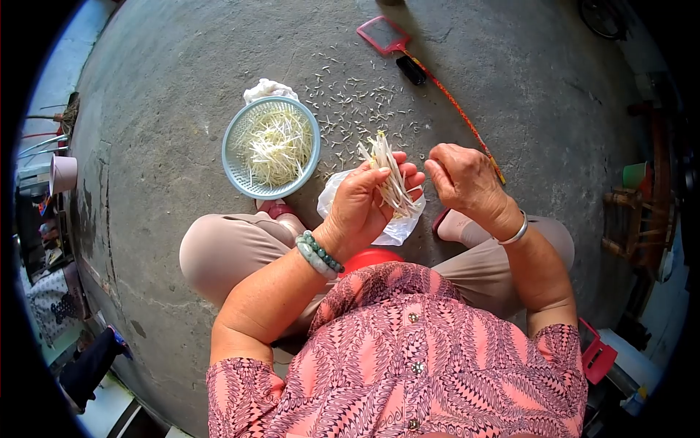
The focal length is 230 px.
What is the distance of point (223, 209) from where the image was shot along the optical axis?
694mm

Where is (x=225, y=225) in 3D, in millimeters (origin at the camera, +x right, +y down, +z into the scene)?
(-182, 15, 273)

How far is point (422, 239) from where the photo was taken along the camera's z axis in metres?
0.71

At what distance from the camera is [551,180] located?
71.4cm

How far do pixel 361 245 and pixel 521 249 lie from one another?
21.0cm

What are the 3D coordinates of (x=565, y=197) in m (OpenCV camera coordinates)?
(1.014, -0.082, 0.729)

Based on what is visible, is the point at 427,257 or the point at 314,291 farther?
the point at 427,257

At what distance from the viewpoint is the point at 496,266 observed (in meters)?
0.33

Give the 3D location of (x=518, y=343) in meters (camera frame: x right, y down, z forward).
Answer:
(0.198, 0.159, 0.187)

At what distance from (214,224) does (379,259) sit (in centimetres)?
52.7

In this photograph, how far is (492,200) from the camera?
9.07 inches

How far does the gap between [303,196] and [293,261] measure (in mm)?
458

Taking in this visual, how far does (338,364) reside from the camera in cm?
18.6

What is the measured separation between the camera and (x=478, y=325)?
210 millimetres

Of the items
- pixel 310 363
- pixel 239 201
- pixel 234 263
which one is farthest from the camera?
pixel 239 201

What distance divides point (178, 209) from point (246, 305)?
0.79 metres

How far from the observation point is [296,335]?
333 millimetres

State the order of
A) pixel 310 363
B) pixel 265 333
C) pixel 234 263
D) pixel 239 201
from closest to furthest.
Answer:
pixel 310 363
pixel 265 333
pixel 234 263
pixel 239 201

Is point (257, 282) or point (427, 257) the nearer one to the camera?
point (257, 282)

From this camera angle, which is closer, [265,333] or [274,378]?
[274,378]

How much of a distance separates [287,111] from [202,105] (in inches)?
16.94

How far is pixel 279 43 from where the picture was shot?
0.61m

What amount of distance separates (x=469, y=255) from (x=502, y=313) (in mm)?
142
